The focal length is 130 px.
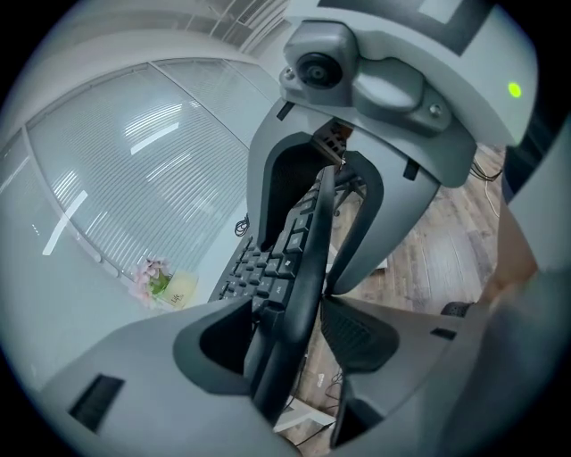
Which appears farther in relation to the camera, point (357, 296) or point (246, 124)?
point (246, 124)

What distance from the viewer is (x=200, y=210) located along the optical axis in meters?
0.60

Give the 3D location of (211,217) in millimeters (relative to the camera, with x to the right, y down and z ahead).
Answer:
(-376, -55, 634)

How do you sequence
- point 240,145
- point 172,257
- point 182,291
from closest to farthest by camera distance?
1. point 182,291
2. point 172,257
3. point 240,145

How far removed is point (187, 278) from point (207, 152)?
0.70m

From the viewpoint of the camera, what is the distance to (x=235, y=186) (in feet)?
2.49

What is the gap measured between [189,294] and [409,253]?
104.5cm

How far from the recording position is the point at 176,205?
52.2 cm

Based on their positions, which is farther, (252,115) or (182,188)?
(252,115)

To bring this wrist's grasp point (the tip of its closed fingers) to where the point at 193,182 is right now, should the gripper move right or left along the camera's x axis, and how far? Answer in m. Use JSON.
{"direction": "left", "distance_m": 0.482}

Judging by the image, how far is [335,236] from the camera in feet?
3.56

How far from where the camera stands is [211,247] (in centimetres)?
57.0

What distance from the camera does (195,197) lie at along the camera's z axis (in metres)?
0.59

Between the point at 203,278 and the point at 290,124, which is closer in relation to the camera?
the point at 290,124

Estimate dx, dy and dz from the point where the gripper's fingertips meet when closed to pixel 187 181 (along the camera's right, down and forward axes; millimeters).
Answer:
(-502, -288, 462)

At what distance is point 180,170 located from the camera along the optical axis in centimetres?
55.0

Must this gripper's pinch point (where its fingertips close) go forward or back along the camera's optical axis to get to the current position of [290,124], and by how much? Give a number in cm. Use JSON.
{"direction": "back", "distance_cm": 3.5}

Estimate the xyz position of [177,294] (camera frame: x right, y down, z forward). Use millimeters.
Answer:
(-318, 196, 306)

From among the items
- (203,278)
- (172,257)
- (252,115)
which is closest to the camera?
(203,278)

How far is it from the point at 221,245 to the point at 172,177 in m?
0.44

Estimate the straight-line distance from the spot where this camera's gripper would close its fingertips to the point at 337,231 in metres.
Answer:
1.09

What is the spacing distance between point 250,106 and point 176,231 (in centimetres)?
123.8

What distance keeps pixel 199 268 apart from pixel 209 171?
512 millimetres

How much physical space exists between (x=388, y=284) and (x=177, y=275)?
94.7 cm

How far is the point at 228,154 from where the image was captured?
761mm

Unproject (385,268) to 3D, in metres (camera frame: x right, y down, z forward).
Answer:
(0.587, 0.236, 0.669)

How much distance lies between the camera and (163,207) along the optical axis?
0.48 meters
